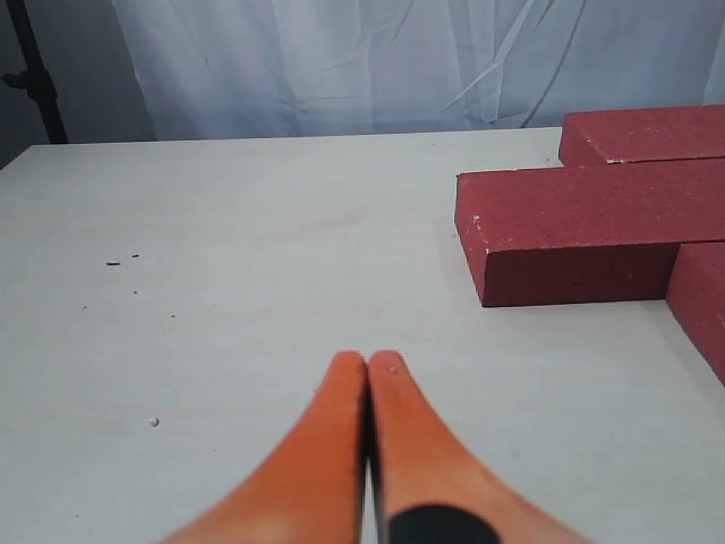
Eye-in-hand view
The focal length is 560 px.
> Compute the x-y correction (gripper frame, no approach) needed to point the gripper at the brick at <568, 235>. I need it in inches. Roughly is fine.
Move 5 in right and 2 in down.
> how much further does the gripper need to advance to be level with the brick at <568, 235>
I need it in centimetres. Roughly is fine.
Roughly 26 cm.
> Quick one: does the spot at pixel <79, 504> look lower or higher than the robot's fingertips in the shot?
The spot at pixel <79, 504> is lower in the shot.
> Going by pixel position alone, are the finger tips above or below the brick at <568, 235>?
The finger tips appear below the brick at <568, 235> in the image.
